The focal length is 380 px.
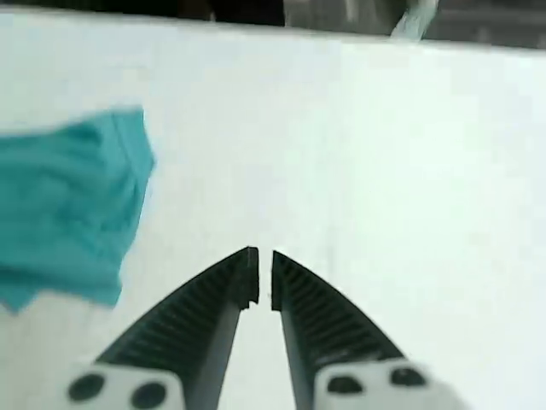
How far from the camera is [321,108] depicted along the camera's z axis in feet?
1.297

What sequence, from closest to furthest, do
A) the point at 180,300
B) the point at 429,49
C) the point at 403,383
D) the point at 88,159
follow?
the point at 403,383 → the point at 180,300 → the point at 88,159 → the point at 429,49

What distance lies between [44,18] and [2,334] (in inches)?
12.44

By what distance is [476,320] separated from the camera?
1.107 feet

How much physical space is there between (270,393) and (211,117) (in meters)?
0.254

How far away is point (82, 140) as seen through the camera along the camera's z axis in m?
0.356

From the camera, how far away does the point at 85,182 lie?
0.343 metres

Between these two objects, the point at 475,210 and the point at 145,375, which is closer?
the point at 145,375

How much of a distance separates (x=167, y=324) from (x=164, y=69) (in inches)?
13.99

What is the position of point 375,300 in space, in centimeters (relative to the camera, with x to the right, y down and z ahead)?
(8.1, 8.2, 33.4)

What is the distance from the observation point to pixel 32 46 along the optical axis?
38.9 centimetres

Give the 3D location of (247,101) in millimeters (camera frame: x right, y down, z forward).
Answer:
(-35, -106, 391)

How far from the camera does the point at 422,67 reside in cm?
42.6

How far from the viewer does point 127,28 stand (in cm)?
40.6

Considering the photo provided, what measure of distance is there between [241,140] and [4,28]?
0.906ft

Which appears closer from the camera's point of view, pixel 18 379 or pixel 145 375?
pixel 145 375

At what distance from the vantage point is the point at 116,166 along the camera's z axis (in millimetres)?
350

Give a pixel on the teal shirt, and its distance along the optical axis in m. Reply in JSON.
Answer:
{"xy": [60, 206], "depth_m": 0.335}
